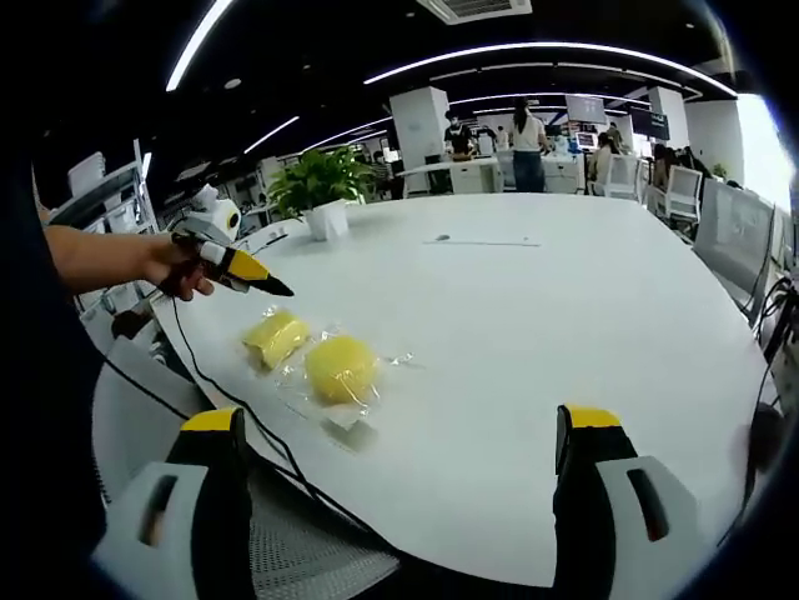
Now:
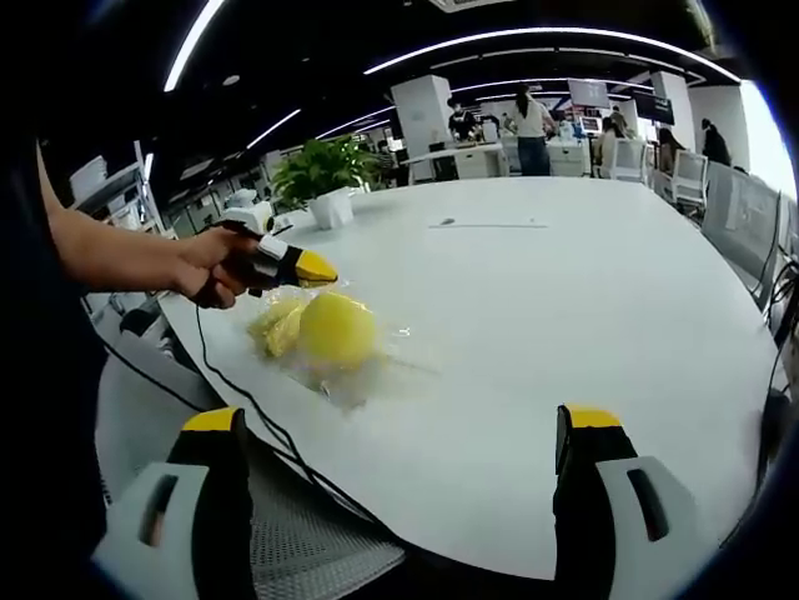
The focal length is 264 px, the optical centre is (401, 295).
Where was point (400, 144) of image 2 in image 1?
[396, 155]
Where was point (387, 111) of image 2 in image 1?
[385, 122]
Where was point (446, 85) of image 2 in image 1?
[444, 97]
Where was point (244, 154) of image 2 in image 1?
[240, 159]
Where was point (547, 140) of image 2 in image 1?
[542, 155]
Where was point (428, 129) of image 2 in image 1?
[425, 141]
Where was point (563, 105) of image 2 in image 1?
[559, 120]
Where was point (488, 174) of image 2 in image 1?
[483, 188]
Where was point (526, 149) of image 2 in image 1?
[521, 163]
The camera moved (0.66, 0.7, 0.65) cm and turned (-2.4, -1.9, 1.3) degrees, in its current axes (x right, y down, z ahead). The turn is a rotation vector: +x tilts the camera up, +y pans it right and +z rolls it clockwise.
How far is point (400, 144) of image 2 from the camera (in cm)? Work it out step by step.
Match in image 1: (396, 155)
Lens distortion: too large to triangulate
Depth ≈ 534.4 cm
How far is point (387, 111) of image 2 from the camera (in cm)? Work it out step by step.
Match in image 1: (385, 122)
Lens distortion: too large to triangulate
Depth ≈ 522.7 cm
